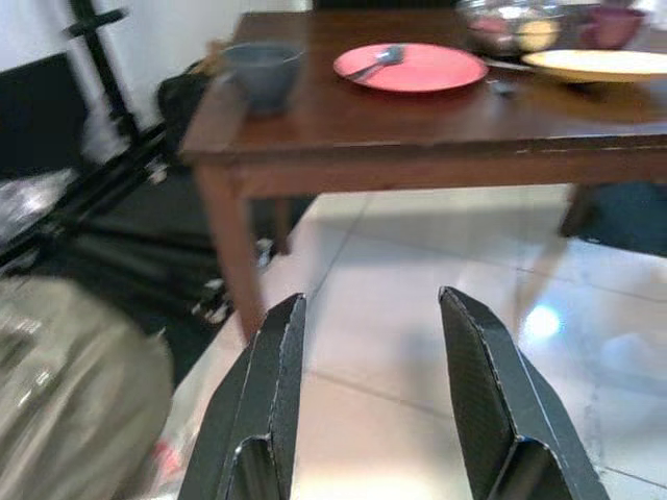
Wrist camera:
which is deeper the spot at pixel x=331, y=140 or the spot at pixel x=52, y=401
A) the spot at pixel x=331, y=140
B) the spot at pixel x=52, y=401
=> B
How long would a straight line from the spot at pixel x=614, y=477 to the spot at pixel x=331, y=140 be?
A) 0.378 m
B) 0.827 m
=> B
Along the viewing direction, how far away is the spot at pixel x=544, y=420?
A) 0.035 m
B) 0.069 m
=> B
